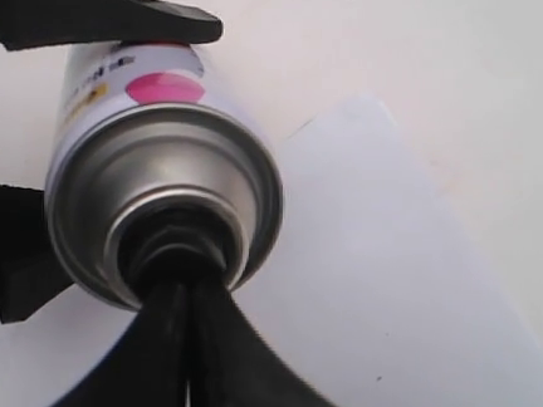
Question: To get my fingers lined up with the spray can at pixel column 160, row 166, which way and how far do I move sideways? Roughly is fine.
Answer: left 6 millimetres

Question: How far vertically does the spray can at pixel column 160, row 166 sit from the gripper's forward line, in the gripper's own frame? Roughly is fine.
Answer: up 30 millimetres

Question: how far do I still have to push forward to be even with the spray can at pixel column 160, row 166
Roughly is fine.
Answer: 28 millimetres

